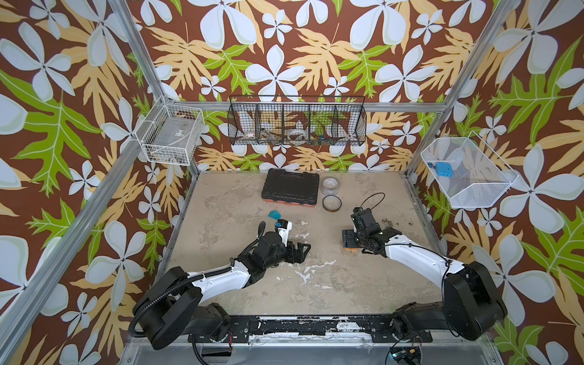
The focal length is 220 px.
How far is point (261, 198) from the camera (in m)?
1.085
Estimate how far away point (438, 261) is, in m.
0.497
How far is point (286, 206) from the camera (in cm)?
108.1
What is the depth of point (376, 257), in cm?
92.8
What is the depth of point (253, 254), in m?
0.681
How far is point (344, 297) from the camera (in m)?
0.829
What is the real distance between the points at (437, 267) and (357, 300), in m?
0.418
